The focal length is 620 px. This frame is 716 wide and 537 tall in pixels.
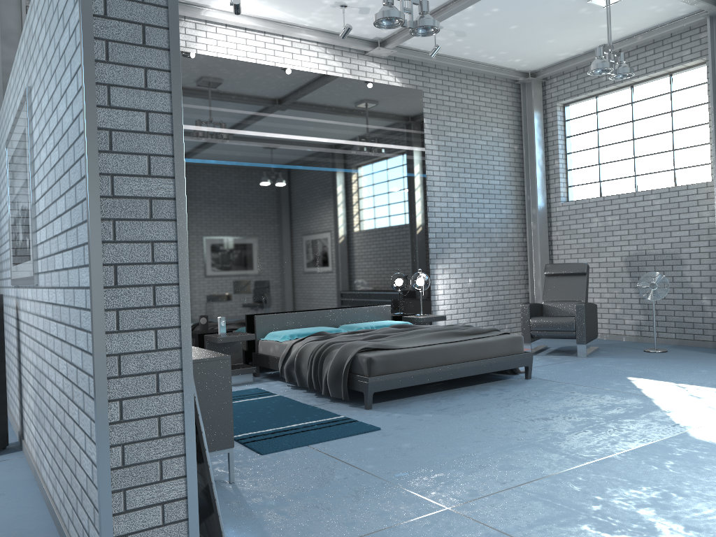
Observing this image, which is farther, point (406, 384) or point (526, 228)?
point (526, 228)

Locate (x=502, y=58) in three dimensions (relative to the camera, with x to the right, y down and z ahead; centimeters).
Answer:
(202, -295, 869)

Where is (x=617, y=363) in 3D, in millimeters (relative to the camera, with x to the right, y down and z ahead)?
(2775, 1020, 6624)

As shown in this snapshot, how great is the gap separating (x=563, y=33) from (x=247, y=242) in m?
4.77

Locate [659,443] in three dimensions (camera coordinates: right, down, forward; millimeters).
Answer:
(1801, 1048, 3709)

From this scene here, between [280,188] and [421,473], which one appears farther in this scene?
[280,188]

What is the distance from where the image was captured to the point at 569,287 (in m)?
7.86

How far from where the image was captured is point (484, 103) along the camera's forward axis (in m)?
9.18

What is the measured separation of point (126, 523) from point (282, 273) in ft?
17.0

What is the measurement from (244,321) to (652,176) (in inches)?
224

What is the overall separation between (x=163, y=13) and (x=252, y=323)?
506 cm

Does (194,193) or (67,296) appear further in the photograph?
(194,193)

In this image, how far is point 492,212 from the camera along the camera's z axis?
30.2 ft

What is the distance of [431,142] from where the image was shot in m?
8.59

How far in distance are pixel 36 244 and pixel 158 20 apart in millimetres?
1614

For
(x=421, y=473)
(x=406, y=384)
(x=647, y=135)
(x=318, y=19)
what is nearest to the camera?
(x=421, y=473)

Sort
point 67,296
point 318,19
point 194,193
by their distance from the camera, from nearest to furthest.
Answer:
point 67,296 < point 194,193 < point 318,19

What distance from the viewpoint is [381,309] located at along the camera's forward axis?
25.2 feet

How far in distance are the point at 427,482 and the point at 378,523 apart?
1.86 feet

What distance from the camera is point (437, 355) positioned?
5.35m

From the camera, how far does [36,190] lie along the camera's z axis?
310 cm

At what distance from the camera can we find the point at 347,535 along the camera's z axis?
2.59 metres

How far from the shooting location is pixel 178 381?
2081 mm
